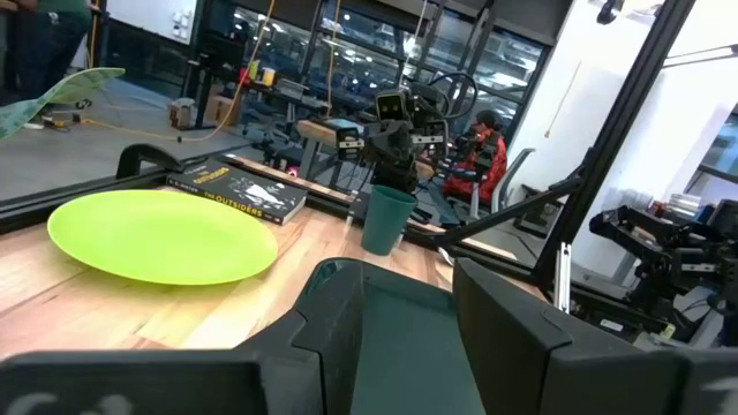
Operator: Planning a pinch grasp on the teal cup: how wide is it in centimetres?
Robot: 6.5 centimetres
Operator: how long is the thing, the teal cup
Answer in centimetres.
Robot: 11.8 centimetres
